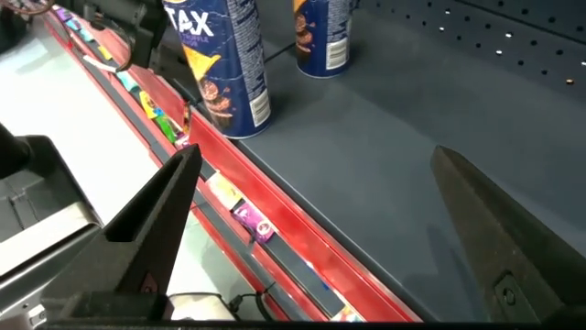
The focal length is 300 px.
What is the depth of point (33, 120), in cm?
159.6
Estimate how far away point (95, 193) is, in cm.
134.7
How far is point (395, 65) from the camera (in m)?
0.350
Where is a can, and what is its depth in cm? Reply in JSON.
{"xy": [322, 15], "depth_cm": 28.4}
